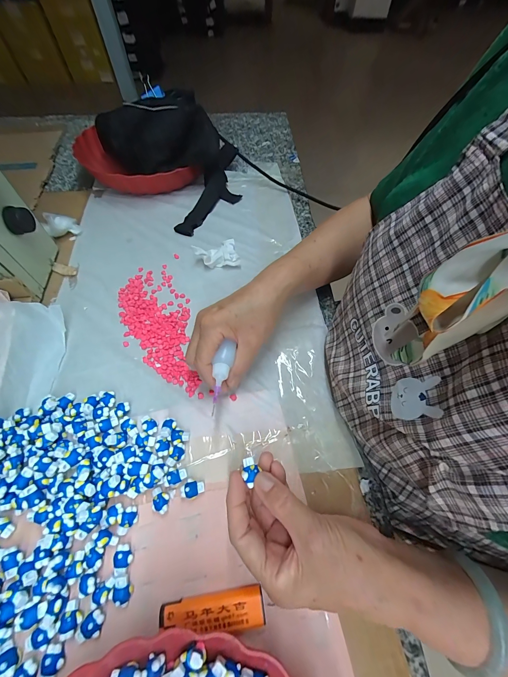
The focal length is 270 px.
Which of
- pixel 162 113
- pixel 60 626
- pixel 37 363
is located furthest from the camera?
pixel 162 113

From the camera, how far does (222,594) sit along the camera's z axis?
0.222 meters

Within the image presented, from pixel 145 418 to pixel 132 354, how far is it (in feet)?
0.278

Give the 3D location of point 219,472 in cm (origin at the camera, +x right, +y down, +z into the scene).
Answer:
(-3.4, 13.2, 26.9)

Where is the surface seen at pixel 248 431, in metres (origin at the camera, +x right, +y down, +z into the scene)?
(-0.005, 0.097, 0.287)

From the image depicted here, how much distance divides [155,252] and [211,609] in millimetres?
420

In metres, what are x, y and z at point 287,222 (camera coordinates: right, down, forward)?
(0.059, -0.202, 0.473)

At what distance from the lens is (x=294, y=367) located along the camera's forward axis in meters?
0.325

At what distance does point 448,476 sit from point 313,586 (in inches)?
4.43

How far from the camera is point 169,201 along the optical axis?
49.2cm

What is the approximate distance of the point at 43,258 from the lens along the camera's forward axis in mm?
396

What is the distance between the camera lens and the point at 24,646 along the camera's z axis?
208mm

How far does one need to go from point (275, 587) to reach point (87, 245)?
0.489m

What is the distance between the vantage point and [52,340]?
0.337 m

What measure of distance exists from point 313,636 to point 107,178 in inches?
24.81

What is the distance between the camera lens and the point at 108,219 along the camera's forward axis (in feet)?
1.513

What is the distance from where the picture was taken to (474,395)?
162 mm

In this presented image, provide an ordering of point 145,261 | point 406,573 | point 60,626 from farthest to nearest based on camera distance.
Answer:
point 145,261
point 60,626
point 406,573

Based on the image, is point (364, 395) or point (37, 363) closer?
point (364, 395)

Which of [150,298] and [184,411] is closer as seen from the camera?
[184,411]

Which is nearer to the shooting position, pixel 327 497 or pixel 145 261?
pixel 327 497

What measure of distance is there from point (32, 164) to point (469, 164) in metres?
0.732

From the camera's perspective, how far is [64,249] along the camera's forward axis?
451mm
